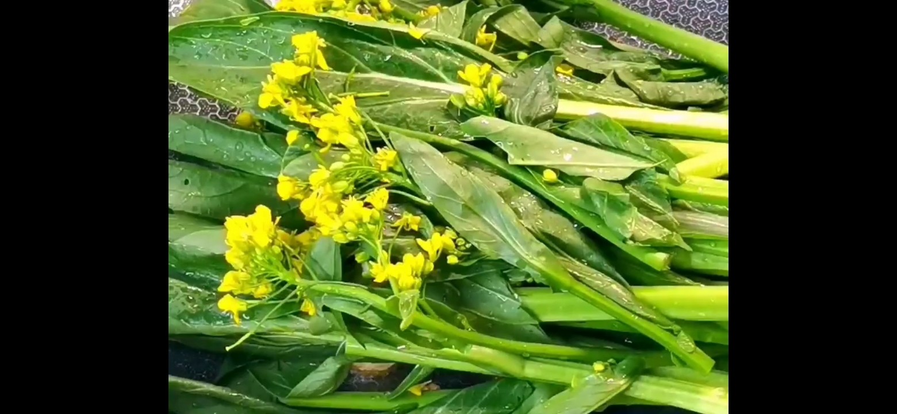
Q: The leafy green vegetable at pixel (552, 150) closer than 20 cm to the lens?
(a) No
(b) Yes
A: a
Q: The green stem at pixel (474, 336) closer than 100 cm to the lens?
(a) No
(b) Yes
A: b
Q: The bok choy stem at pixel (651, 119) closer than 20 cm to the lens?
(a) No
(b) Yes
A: a
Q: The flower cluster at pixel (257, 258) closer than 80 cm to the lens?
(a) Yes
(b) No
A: a
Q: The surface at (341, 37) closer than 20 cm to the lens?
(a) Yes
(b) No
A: b
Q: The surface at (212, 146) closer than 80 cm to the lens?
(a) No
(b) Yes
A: b
